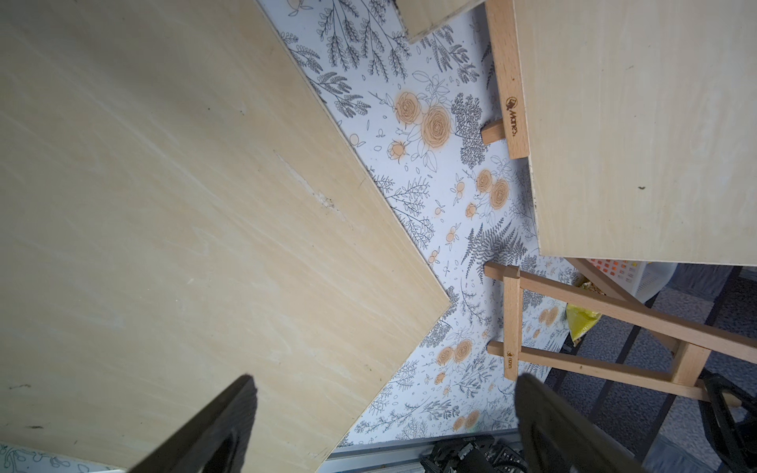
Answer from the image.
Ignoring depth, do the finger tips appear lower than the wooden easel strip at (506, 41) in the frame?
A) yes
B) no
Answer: A
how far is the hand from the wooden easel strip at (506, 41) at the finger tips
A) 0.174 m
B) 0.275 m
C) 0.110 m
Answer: B
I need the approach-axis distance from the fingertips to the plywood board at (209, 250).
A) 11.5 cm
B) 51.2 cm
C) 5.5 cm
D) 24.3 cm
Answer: A
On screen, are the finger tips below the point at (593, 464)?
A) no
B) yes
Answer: A
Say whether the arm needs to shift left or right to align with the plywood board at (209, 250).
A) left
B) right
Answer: A
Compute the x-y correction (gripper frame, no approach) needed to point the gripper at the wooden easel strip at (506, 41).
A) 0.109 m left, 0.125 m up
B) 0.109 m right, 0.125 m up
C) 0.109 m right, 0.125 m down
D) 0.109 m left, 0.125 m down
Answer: B
